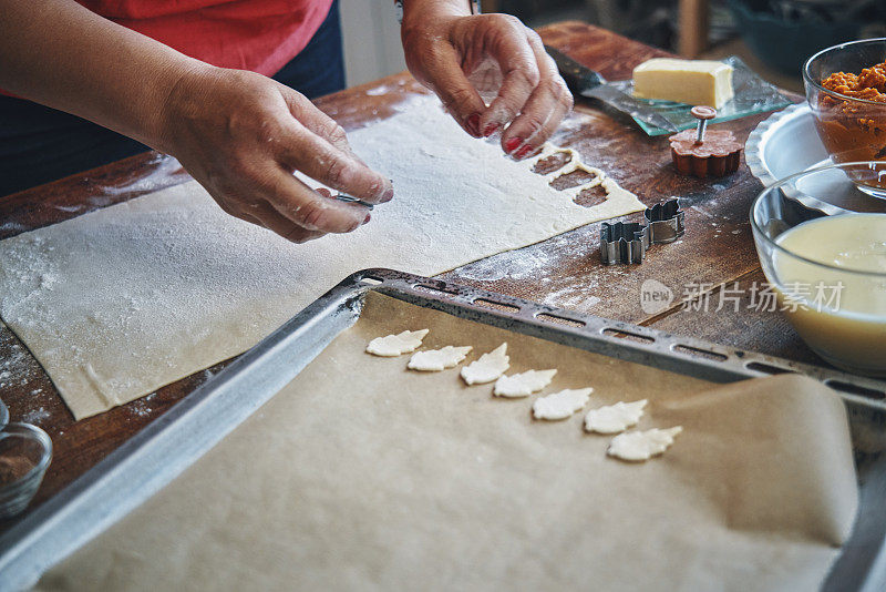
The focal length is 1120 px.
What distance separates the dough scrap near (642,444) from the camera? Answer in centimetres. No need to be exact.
Looks like 70 cm.
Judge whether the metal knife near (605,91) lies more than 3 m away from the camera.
Nope.
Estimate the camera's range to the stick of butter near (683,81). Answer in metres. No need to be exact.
1.07 m from the camera.
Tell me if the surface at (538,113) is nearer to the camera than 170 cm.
Yep.
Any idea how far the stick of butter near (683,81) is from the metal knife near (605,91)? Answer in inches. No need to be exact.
I get 3 in.
